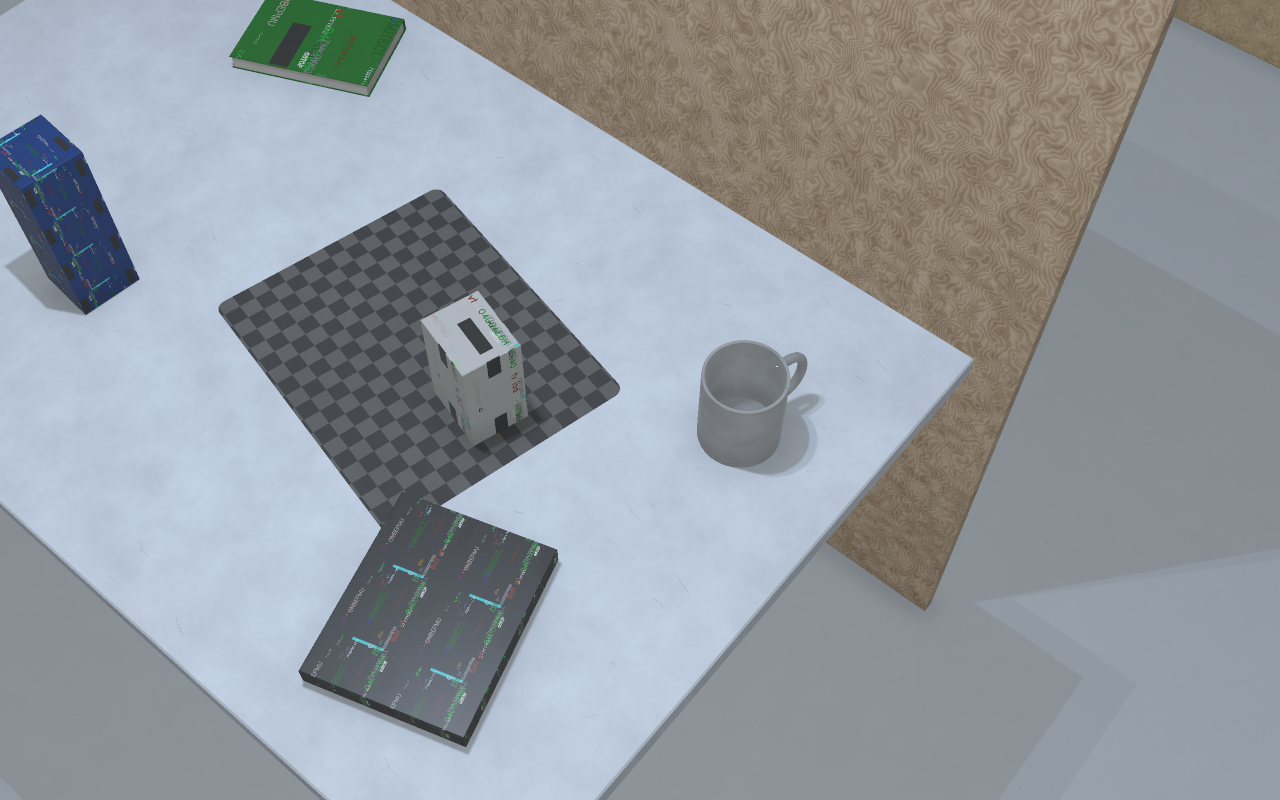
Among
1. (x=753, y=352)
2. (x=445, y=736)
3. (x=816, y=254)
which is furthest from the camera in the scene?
(x=816, y=254)

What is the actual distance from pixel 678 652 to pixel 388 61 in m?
0.828

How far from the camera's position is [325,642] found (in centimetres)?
126.7

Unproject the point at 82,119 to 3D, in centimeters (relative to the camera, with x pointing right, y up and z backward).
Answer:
(-64.4, 32.4, -164.8)

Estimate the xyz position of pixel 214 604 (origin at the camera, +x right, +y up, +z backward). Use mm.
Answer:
(-391, -188, -1312)

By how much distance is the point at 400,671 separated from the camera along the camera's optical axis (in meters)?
1.253

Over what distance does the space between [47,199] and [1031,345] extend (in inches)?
42.32

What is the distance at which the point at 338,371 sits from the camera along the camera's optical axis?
145.6cm

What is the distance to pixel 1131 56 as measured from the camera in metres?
1.306

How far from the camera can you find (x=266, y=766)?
2.117 metres

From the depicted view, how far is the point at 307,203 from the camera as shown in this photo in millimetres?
1581

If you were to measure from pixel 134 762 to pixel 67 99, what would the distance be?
1001 millimetres

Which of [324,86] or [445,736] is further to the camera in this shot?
[324,86]

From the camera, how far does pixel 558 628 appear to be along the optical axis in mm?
1302

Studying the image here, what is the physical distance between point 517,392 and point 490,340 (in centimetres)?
7.6

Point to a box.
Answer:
(63, 214)

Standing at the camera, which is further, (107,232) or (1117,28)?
(107,232)

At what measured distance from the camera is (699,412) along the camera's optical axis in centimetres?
138.0
